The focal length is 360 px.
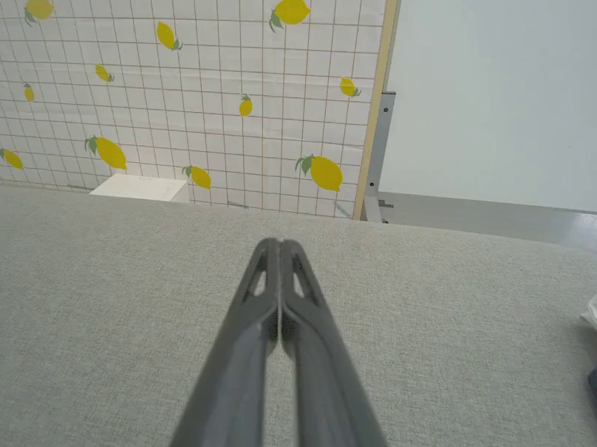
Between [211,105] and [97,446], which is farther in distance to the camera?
[211,105]

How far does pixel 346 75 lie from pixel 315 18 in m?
0.136

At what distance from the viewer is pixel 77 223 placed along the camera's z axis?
0.389 m

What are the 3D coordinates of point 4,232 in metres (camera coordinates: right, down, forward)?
(-0.316, 0.010, 0.363)

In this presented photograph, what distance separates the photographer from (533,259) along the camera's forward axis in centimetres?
40.8

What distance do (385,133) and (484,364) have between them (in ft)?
2.746

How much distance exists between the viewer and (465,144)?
102.9 cm

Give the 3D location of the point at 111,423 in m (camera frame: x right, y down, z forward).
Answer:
(-0.111, 0.120, 0.209)

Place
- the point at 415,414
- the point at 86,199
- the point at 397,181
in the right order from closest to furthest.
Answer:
the point at 415,414
the point at 86,199
the point at 397,181

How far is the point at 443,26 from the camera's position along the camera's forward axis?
88.2cm

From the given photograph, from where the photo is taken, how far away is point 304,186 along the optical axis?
0.956 meters

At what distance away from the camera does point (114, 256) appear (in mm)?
341

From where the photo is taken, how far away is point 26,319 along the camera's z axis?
0.265 metres

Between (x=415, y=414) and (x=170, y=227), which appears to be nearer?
(x=415, y=414)

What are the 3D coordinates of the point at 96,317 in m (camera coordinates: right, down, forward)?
(-0.158, 0.074, 0.273)

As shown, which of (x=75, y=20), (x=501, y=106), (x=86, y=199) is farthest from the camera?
(x=501, y=106)

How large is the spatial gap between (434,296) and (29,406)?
0.313 meters

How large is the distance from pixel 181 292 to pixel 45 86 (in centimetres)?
91.9

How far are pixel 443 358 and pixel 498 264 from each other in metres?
0.161

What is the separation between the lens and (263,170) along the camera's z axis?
94.9cm

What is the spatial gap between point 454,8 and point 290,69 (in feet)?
1.350

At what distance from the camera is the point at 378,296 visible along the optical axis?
0.323 metres
